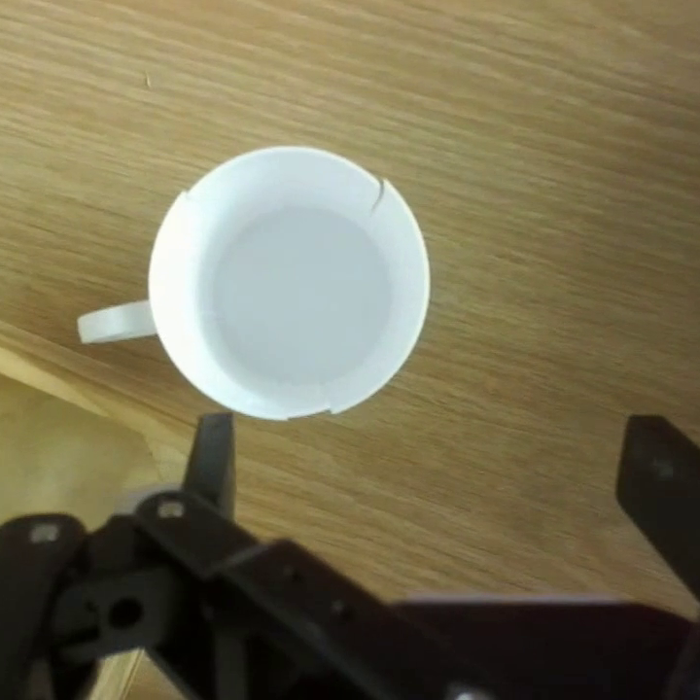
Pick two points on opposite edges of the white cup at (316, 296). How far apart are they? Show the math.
Actual size ≈ 7.1 cm
Endpoints: (161, 226), (416, 342)
Size in pixels = √((416 - 161)² + (342 - 226)²) = 280 px
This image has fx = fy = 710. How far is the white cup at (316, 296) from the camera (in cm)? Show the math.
Depth = focal length · actual size / size in pixels = 710 · 7.1 / 280 = 18.0 cm
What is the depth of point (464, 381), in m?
0.258
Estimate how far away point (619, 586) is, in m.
0.257
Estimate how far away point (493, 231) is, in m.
0.256
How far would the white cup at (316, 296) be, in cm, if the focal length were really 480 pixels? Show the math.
Depth = focal length · actual size / size in pixels = 480 · 7.1 / 280 = 12.2 cm
